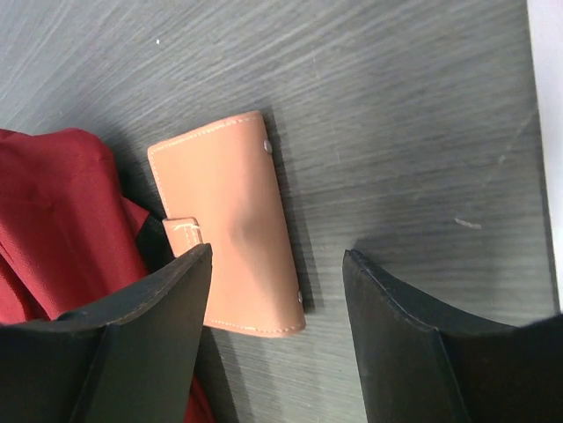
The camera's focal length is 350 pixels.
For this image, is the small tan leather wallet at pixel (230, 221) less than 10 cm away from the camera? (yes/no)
No
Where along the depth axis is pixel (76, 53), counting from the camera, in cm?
Pixel (76, 53) sits about 24.8 cm away.
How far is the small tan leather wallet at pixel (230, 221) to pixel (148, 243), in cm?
~8.1 cm
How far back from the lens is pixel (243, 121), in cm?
Somewhere near 14.9 cm.
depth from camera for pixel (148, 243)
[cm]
I'd estimate 21.5 cm.
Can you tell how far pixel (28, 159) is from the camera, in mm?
It's 203 mm away.
